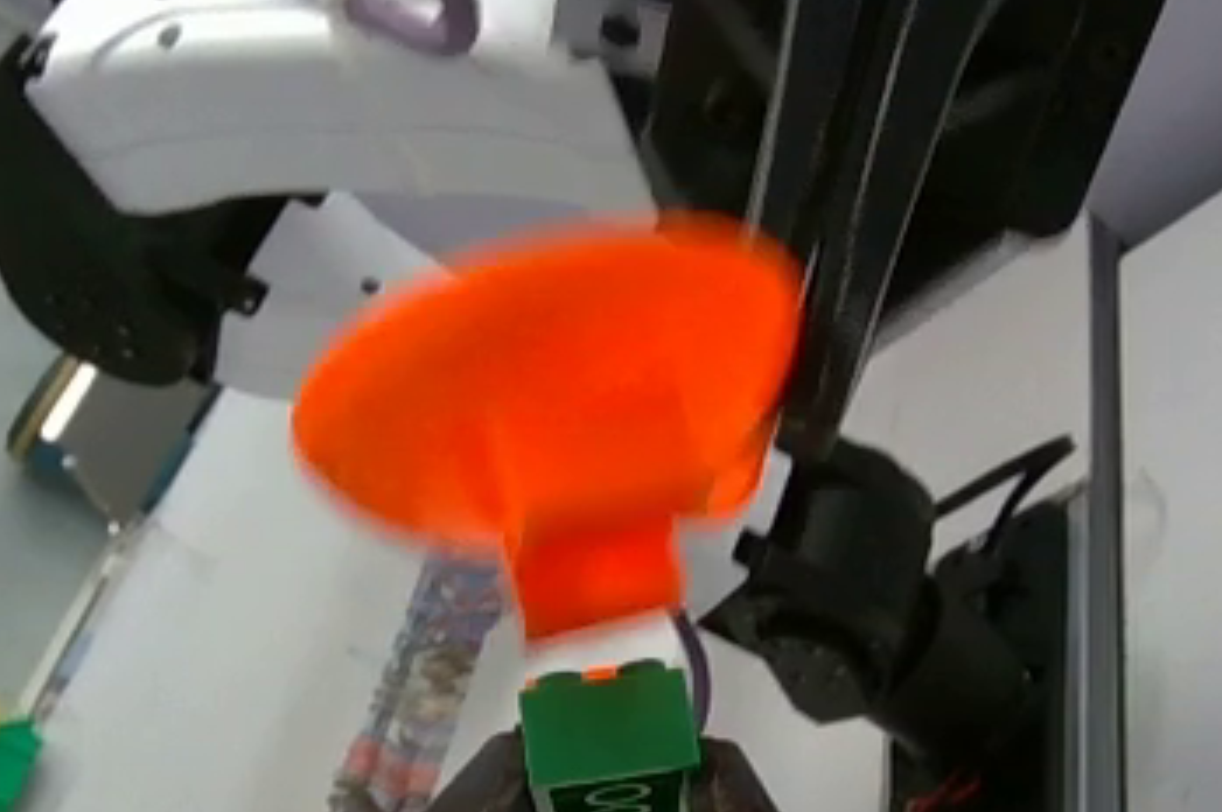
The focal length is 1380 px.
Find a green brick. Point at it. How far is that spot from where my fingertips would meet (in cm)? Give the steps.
Where the fingertips would meet: at (615, 767), depth ≈ 14.9 cm
Green brick: at (611, 743), depth ≈ 12.9 cm
Ahead = object depth − fingertip depth = 12.9 − 14.9 = -2.0 cm
Right of the fingertips ≈ 0.0 cm
Down from the fingertips ≈ -0.5 cm
Total distance = √(ahead² + right² + down²) = √((-2.0)² + 0.0² + (-0.5)²) = 2.1 cm
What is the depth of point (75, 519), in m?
2.478
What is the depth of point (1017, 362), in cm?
69.7
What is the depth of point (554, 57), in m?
0.309
